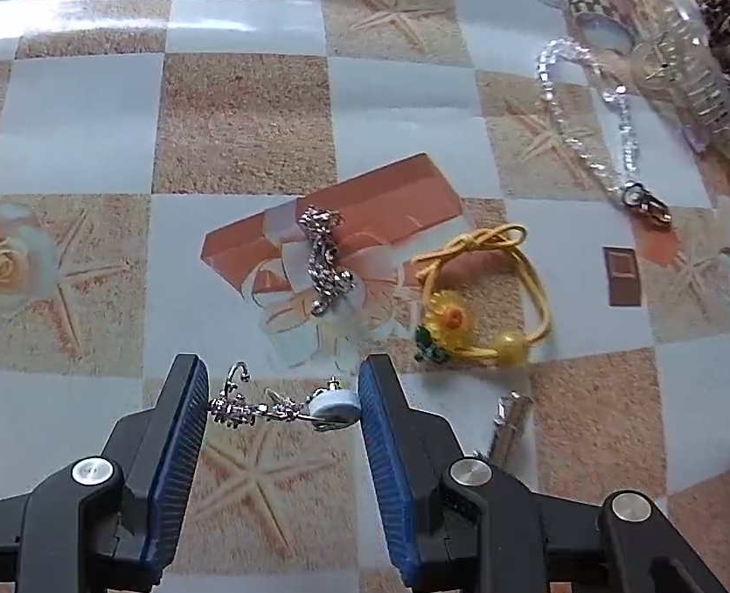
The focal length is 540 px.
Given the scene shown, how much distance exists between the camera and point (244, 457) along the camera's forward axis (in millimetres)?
161

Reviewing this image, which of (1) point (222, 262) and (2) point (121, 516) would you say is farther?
(1) point (222, 262)

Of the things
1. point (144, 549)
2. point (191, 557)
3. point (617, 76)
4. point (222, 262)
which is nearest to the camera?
point (144, 549)

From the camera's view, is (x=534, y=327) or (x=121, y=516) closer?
(x=121, y=516)

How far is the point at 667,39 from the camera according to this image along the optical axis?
0.239 m

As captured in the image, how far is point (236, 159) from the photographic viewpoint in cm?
18.5

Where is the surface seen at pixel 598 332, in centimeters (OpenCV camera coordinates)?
(9.4, 1.6, 20.2)

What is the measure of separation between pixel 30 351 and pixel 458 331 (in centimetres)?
14.3

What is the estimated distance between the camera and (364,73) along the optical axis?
207mm

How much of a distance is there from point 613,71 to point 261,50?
18.2cm

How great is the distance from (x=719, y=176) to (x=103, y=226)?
0.302 m

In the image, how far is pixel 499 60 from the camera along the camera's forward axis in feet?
0.743

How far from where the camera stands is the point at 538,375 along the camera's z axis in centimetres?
19.2

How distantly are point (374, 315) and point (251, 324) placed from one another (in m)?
0.041

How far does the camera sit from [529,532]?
69 millimetres

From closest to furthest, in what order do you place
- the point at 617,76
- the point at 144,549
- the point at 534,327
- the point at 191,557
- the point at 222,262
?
the point at 144,549
the point at 191,557
the point at 222,262
the point at 534,327
the point at 617,76

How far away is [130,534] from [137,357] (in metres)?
0.102

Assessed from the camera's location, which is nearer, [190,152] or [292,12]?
[190,152]

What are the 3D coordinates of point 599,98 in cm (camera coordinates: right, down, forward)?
(11.9, -9.3, 23.7)

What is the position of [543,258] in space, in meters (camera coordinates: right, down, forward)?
(0.070, -0.013, 0.204)

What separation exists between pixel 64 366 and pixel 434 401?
122 millimetres

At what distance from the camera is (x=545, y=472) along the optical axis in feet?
0.600

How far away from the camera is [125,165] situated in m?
0.174
